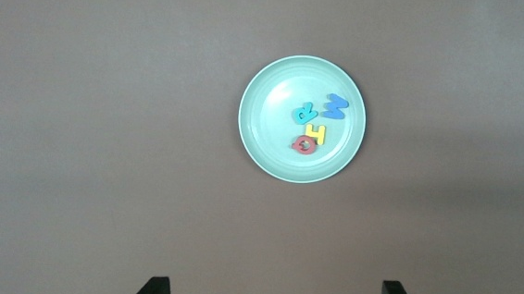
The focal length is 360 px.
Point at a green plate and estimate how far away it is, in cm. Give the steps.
Position in the image: (268, 84)
Edge pixels: (238, 119), (366, 119)
Size in pixels = 366 - 238 = 128 px
True size ~ 20.1 cm
Distance = focal length * true size / size in pixels = 360 * 20.1 / 128 = 56.5 cm
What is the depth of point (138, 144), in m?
0.61
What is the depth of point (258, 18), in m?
0.56
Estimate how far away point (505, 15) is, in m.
0.54
